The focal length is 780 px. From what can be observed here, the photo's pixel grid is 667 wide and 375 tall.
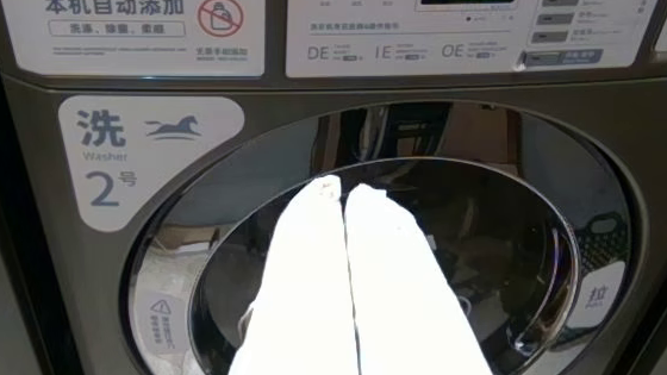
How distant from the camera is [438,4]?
0.59m

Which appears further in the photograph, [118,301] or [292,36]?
[118,301]

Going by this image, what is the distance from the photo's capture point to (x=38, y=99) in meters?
0.61

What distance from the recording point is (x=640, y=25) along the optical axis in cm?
63.3

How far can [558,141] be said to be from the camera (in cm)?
70.9

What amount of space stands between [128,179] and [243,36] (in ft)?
0.56

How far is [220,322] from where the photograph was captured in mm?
827

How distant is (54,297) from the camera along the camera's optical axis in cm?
92.8

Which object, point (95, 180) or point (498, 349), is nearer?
point (95, 180)

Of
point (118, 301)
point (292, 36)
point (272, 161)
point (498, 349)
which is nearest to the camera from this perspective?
point (292, 36)

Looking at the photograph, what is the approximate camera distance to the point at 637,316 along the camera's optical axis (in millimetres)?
934

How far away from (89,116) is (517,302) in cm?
50.2

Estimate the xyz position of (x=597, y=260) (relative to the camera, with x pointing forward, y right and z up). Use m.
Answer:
(0.832, 0.273, -0.077)

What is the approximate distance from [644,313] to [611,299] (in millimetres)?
96

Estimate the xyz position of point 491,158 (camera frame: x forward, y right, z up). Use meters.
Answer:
(0.713, 0.139, 0.024)

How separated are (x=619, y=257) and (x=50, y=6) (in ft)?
1.99

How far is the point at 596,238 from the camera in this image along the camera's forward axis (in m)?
0.81

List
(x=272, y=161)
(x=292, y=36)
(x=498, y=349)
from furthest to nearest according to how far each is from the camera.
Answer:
(x=498, y=349), (x=272, y=161), (x=292, y=36)

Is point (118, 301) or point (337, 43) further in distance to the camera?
point (118, 301)

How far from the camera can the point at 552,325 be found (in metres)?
0.89

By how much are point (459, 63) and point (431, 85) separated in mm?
26

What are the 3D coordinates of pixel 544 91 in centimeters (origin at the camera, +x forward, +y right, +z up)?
(66.1, 17.0, 7.7)

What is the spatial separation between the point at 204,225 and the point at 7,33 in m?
0.24
